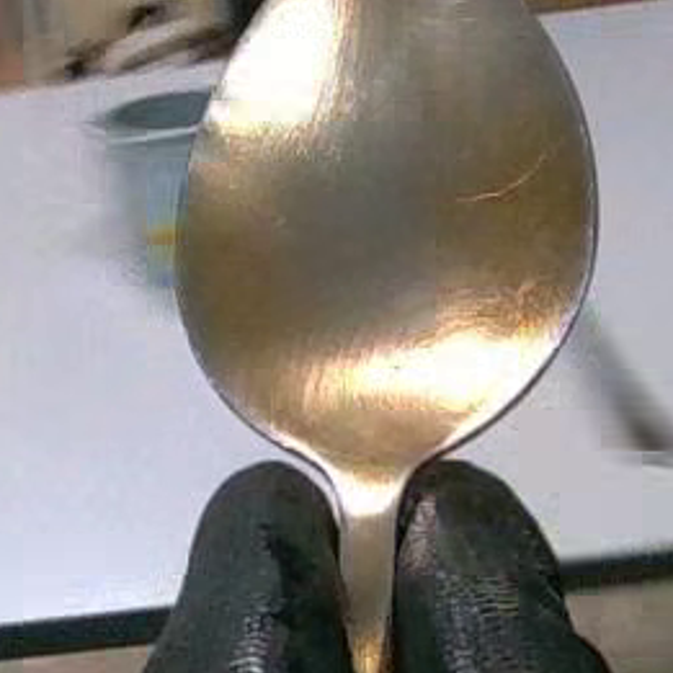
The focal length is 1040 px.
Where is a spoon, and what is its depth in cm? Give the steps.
Pixel: (388, 217)
Opposite edges: (176, 254), (521, 398)
Apparent span = √((521 - 176)² + (398 - 254)²) = 374 px
Real span ≈ 4.2 cm
Distance = focal length · real span / apparent span = 1040 · 4.2 / 374 = 11.7 cm
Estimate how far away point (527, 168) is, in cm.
11.5
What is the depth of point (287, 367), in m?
0.115
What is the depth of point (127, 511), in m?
0.359
